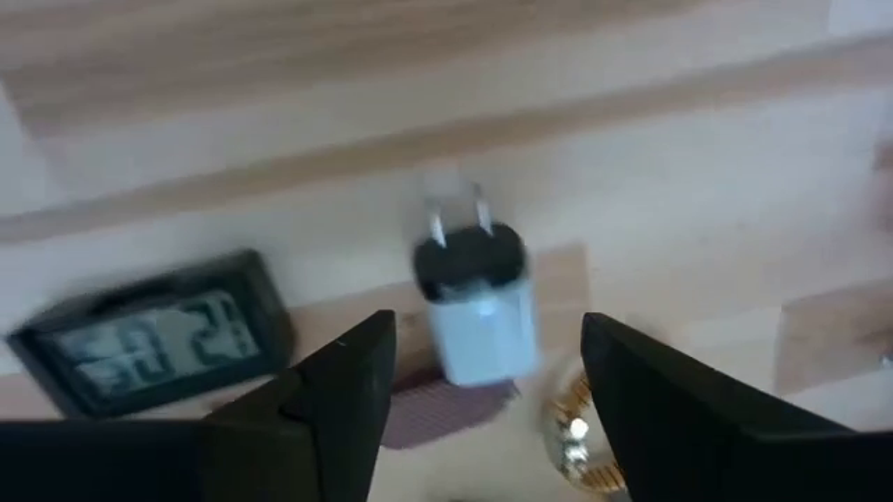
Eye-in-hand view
### Is the flat black digital clock to the right of the white charger or to the left of it, in the image?
A. right B. left
B

### Does the flat black digital clock come in wider than 0.02 m?
A. Yes B. No
A

